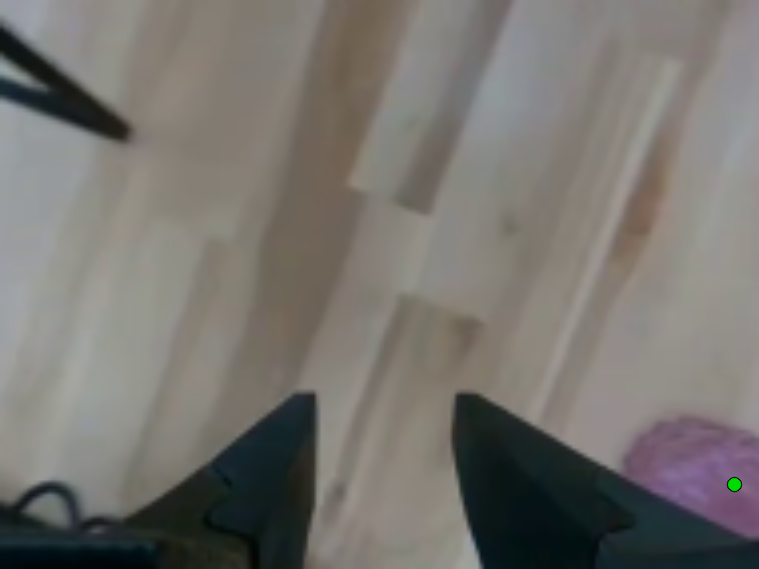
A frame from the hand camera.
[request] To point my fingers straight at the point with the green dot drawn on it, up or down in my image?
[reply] down
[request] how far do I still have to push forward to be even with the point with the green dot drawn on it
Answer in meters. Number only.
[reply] 0.144
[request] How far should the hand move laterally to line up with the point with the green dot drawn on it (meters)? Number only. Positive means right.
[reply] +0.187
